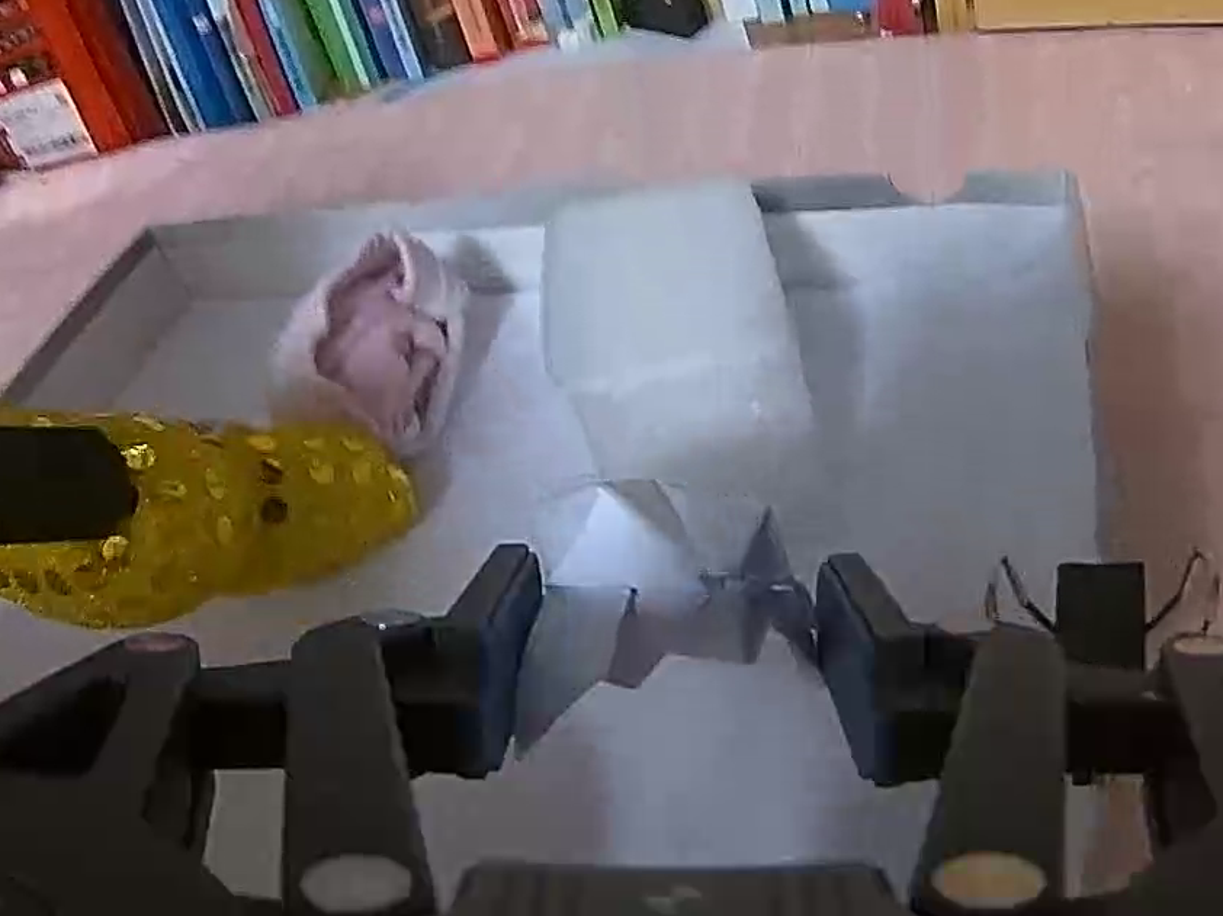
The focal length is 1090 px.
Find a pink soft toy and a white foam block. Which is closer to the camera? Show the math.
Pink soft toy: pixel (385, 347), depth ≈ 26.6 cm
White foam block: pixel (676, 333), depth ≈ 20.6 cm
Comparison: 20.6 < 26.6
Answer: white foam block
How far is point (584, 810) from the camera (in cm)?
18.5
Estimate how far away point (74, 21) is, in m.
0.43
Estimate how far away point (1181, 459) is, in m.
0.22
